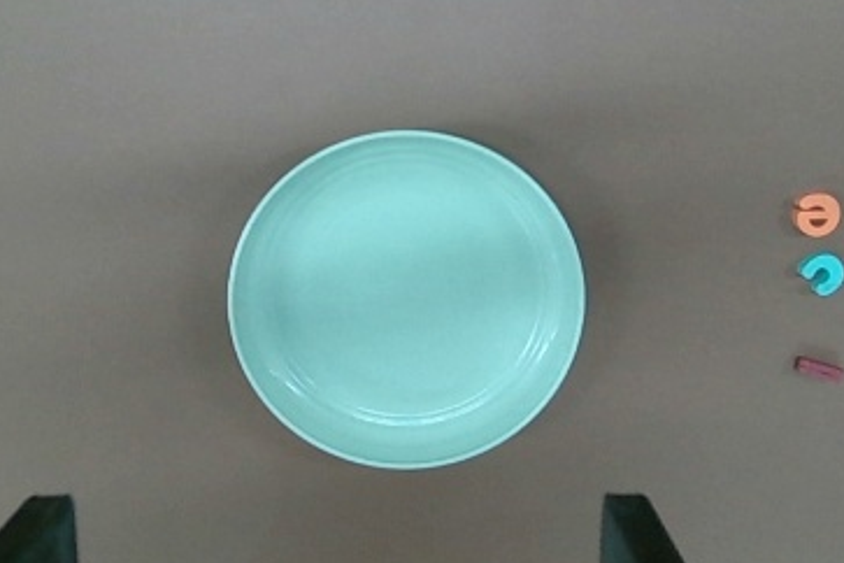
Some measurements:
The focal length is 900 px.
Robot, how far forward along the gripper's axis is the green plate at pixel [408, 294] from your fingertips? A rough figure will do.
About 354 mm, forward only.

Side offset from my fingertips to the green plate at pixel [408, 294]? A rough figure will do.
Close to 16 mm right.

